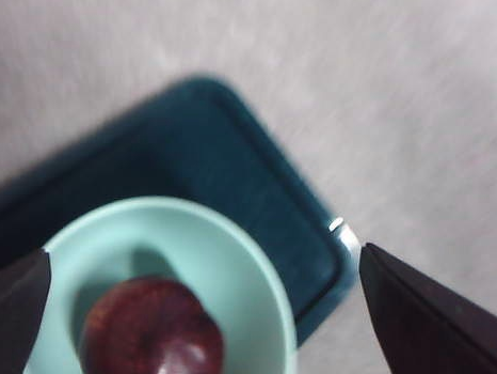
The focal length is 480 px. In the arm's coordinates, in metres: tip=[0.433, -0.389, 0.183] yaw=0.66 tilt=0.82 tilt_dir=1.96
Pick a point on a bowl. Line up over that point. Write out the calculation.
Bowl: at (263, 283)
Where the gripper would land: (149, 302)
Gap right in the picture ≈ 0.056 m
Gap up in the picture ≈ 0.011 m
Picture right, in the arm's axes = (cos(yaw), sin(yaw)) = (cos(0.66), sin(0.66)) = (0.790, 0.613)
Picture up, in the arm's axes = (-sin(yaw), cos(yaw)) = (-0.613, 0.790)
Move = gap right · picture right + gap up · picture up = 0.056 · (0.790, 0.613) + 0.011 · (-0.613, 0.790) = (0.037, 0.043) m
New position = tip + move = (0.433, -0.389) + (0.037, 0.043) = (0.470, -0.346) m
Length of the move = √(0.037² + 0.043²) = 0.057 m
Already lined up (within 0.02 m)? 0.057 ≥ 0.02, so no
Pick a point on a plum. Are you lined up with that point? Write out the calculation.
Plum: at (151, 339)
Where the gripper would land: (149, 302)
Gap right in the picture ≈ 0.001 m
Gap up in the picture ≈ -0.015 m
Picture right, in the arm's axes = (cos(yaw), sin(yaw)) = (cos(0.66), sin(0.66)) = (0.790, 0.613)
Picture up, in the arm's axes = (-sin(yaw), cos(yaw)) = (-0.613, 0.790)
Move = gap right · picture right + gap up · picture up = 0.001 · (0.790, 0.613) + (-0.015) · (-0.613, 0.790) = (0.010, -0.011) m
New position = tip + move = (0.433, -0.389) + (0.010, -0.011) = (0.443, -0.400) m
Length of the move = √(0.010² + (-0.011)²) = 0.015 m
Lined up (within 0.02 m)? 0.015 < 0.02, so yes
